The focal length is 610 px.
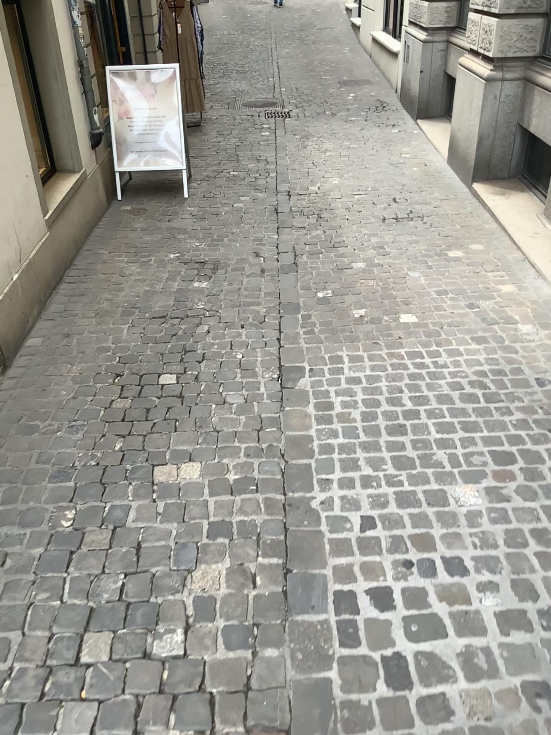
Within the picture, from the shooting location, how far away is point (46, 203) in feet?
13.0

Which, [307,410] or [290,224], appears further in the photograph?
[290,224]

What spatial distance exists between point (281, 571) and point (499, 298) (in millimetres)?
2362

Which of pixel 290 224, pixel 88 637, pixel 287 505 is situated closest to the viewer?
pixel 88 637

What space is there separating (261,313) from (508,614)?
220 centimetres

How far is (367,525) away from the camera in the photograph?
84.5 inches

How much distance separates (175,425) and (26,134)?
2.28 metres

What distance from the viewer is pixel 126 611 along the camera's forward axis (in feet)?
6.13

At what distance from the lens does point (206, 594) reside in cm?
192

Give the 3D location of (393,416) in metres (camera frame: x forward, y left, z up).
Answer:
(2.69, -0.52, -0.25)

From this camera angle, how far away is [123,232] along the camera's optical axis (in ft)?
15.8

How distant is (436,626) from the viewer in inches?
70.5

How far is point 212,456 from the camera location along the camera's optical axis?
2.49 m

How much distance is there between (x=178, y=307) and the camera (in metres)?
3.69

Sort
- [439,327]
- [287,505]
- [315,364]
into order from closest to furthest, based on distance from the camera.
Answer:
[287,505], [315,364], [439,327]

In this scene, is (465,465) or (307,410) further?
(307,410)

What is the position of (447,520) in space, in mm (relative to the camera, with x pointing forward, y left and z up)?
(2143, -608, -562)

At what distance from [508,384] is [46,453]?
206 cm

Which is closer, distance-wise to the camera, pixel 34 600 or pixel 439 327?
pixel 34 600

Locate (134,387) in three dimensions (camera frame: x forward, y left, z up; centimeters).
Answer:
(294, 67, -14)

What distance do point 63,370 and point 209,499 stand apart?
124 cm

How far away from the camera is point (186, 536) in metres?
2.13

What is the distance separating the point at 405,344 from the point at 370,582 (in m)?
1.55
